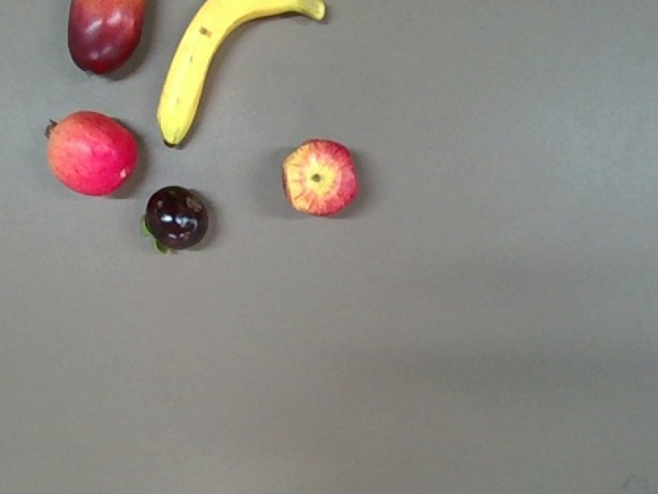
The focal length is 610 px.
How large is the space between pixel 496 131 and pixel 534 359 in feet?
0.748

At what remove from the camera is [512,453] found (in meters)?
0.640

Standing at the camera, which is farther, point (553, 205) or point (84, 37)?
point (553, 205)

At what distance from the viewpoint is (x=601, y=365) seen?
24.89 inches

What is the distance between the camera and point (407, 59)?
602 millimetres

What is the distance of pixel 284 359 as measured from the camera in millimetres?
626

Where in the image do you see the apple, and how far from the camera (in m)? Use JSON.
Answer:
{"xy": [321, 175], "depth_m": 0.548}

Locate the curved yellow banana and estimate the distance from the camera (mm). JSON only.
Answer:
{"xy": [215, 38], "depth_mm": 563}

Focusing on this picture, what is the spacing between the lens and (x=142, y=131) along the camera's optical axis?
60.3 cm

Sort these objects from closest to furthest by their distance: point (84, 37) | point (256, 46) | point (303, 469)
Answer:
point (84, 37) < point (256, 46) < point (303, 469)

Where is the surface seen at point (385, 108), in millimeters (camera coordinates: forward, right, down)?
(606, 53, -131)

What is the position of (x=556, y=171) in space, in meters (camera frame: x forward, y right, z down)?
(0.614, 0.215, -0.071)

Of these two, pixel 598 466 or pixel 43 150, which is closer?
pixel 43 150

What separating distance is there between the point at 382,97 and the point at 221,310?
0.860 feet

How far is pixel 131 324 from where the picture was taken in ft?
2.034

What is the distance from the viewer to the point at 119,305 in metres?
0.618

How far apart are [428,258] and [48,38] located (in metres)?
0.432

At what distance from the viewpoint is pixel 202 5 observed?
0.595 metres

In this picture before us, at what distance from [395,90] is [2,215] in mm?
415
